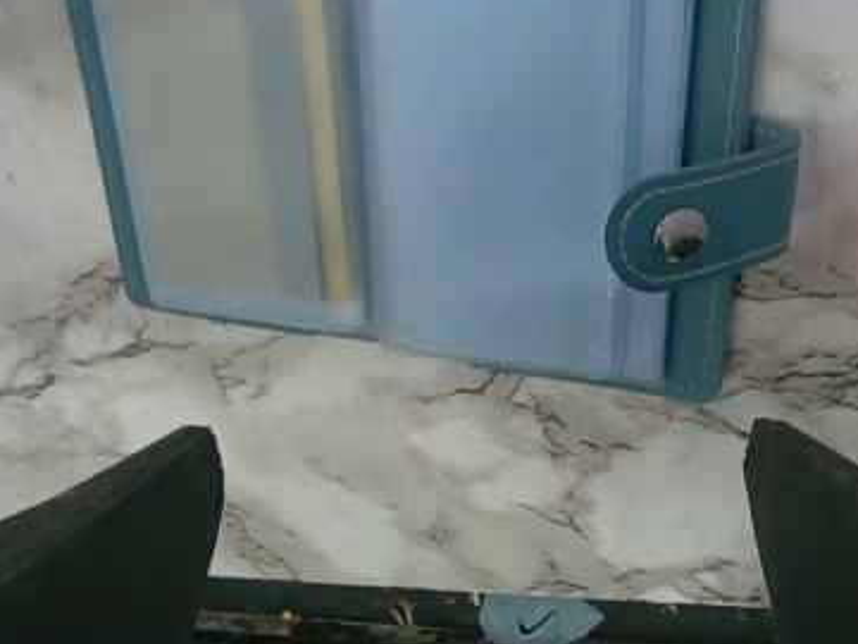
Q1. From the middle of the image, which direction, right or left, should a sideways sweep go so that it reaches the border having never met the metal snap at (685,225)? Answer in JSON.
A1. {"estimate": "left"}

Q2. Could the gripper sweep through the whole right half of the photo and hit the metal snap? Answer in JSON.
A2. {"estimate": "yes"}

